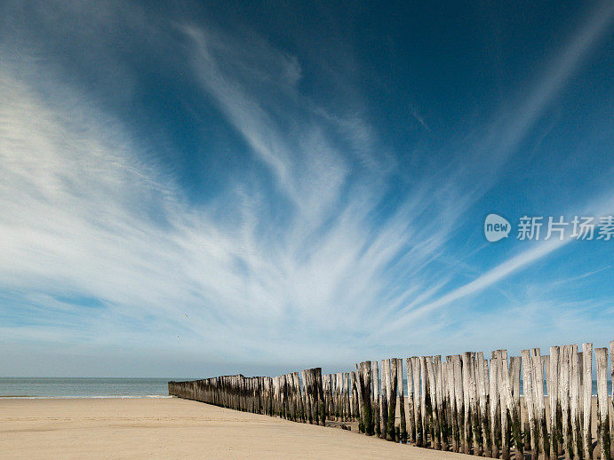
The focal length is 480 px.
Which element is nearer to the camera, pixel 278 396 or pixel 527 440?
pixel 527 440

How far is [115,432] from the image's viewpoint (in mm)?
8651

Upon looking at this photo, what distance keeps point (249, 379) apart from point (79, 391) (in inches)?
1567

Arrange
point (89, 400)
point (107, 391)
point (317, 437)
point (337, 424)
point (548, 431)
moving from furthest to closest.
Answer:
point (107, 391)
point (89, 400)
point (337, 424)
point (317, 437)
point (548, 431)

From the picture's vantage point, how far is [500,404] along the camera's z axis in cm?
701

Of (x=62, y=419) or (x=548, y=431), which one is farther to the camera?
(x=62, y=419)

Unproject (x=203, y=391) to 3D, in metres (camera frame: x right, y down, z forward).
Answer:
(-6.04, 9.52, 28.51)

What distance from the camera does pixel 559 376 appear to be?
20.5ft

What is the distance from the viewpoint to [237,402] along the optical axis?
820 inches

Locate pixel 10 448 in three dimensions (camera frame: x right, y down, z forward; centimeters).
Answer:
(-415, 307, 690)

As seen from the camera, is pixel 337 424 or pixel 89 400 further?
pixel 89 400

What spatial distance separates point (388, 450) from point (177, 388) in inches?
1388

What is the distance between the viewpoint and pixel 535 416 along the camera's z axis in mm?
6600

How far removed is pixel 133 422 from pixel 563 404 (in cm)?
950

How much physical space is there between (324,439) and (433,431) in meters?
1.87

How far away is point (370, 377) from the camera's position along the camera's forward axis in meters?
10.4

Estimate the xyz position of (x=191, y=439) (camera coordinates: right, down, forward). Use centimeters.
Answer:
(-180, 328, 758)

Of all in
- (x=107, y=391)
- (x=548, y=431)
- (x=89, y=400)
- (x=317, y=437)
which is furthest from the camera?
(x=107, y=391)

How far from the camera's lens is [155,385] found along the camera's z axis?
74.8m

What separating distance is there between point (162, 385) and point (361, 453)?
246 ft

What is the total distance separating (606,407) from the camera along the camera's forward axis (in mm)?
5750

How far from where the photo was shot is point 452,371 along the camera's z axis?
7827 mm

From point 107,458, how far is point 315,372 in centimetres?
764
